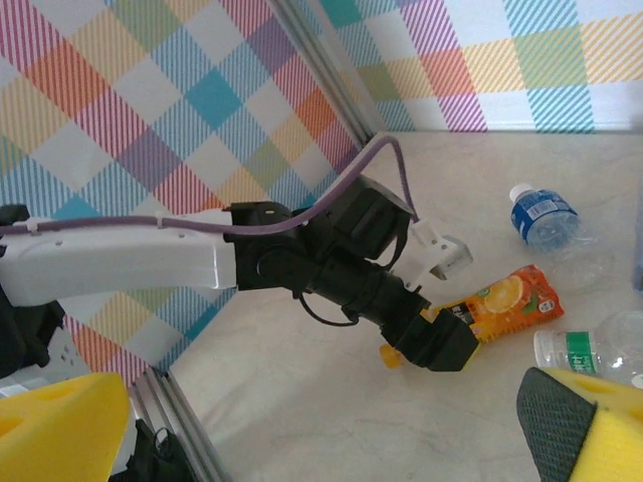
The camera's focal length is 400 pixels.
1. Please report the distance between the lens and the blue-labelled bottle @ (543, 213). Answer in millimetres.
461 mm
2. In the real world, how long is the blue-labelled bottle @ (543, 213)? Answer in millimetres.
159 mm
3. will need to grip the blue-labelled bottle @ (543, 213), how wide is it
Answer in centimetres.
6.8 cm
